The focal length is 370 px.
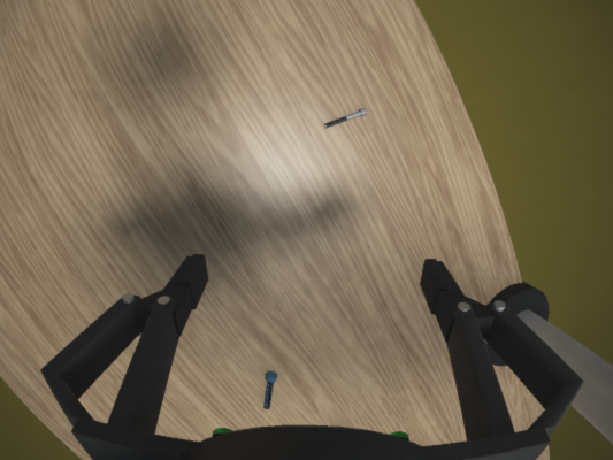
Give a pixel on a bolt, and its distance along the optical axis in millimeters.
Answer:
(346, 117), 254 millimeters

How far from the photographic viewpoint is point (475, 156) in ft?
0.938

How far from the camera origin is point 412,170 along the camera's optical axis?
0.278 meters

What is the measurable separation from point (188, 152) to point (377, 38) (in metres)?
0.163

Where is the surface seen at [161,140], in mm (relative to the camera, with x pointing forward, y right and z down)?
(239, -102, -62)

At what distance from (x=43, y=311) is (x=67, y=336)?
3.0 centimetres

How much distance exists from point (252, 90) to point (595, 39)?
1.878 m

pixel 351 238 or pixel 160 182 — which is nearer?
pixel 160 182

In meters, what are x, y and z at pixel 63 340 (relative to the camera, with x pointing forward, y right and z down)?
(0.261, -0.208, 0.097)

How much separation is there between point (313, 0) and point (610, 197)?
195.0 centimetres

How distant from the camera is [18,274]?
24.0 centimetres

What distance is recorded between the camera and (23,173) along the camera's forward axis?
22.3 cm

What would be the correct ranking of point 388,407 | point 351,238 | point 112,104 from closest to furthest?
point 112,104 < point 351,238 < point 388,407

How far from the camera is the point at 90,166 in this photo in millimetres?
233

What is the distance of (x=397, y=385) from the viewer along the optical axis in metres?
0.332

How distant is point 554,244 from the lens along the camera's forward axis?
4.613ft

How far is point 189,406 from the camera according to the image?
0.297 meters

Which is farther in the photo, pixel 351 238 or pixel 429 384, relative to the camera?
pixel 429 384
